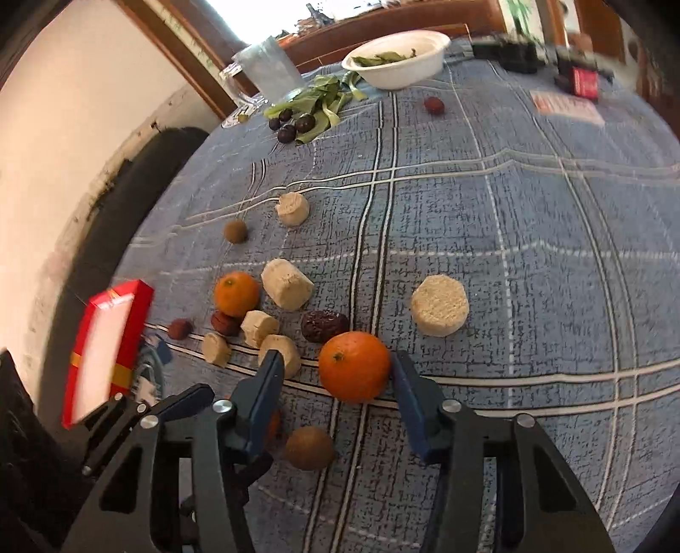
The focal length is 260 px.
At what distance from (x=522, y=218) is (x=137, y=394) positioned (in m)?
0.385

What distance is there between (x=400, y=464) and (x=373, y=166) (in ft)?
0.689

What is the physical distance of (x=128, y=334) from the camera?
0.237 meters

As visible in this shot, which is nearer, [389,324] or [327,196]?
[389,324]

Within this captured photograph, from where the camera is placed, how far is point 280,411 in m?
0.140

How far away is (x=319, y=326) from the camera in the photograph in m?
0.138

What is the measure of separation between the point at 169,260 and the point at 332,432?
12.11 inches

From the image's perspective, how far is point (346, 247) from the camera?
0.173 m

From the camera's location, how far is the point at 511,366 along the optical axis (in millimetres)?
98

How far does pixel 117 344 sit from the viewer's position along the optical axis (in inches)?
8.69

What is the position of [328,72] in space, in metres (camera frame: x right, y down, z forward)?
(-0.016, -0.422, 0.386)

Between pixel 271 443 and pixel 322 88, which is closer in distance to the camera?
pixel 271 443

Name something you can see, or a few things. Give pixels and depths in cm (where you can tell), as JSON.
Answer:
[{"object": "red box", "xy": [106, 347]}, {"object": "date", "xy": [324, 326], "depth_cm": 13.7}]

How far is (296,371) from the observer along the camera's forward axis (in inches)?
5.73

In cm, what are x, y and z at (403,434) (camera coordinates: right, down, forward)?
(3.1, 6.9, 10.7)

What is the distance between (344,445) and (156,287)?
1.008ft

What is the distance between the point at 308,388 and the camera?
139 millimetres
